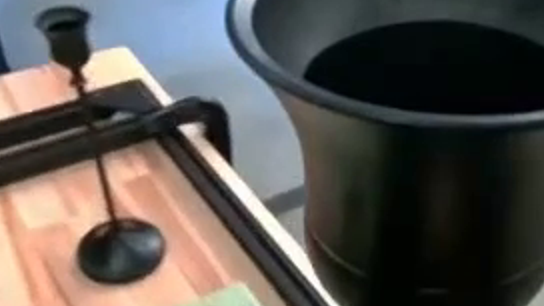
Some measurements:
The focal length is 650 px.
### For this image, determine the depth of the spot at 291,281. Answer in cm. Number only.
49.5

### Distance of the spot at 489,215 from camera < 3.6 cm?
Nope.

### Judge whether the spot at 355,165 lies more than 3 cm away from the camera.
Yep.

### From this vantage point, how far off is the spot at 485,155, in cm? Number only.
5.8

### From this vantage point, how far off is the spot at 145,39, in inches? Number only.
103.5

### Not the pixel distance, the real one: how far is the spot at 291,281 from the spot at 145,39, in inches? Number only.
88.7

